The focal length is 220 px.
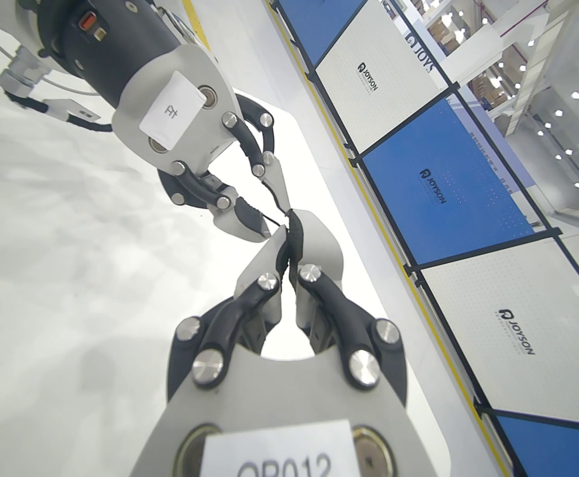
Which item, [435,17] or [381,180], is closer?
[381,180]

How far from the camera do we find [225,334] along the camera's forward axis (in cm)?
6.6

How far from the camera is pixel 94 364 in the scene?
0.182 meters

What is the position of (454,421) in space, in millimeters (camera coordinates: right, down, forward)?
(1294, 1553, 1620)

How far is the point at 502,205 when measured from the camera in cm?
161.2

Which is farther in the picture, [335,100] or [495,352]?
[335,100]

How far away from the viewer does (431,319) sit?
2.006m

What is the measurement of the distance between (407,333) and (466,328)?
0.633 m

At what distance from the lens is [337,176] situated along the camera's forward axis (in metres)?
2.002

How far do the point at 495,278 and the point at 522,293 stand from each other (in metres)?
0.177

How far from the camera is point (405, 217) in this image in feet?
6.945

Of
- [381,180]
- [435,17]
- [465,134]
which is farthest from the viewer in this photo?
[435,17]

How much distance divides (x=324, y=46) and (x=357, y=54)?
0.457m

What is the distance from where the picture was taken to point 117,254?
0.737ft

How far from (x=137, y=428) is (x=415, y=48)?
274.2 cm

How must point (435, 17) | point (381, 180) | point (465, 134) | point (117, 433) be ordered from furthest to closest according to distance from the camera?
1. point (435, 17)
2. point (381, 180)
3. point (465, 134)
4. point (117, 433)

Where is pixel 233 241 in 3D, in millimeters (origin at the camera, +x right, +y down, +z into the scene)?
(-94, 21, 330)

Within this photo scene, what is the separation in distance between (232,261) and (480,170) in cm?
219.5

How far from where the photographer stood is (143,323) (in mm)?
216

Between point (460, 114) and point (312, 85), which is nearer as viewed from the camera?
point (460, 114)

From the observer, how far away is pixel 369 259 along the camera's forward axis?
179.9cm

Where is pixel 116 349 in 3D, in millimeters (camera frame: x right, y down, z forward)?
(-171, 118, 195)

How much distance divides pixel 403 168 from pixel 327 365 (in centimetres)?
237.8
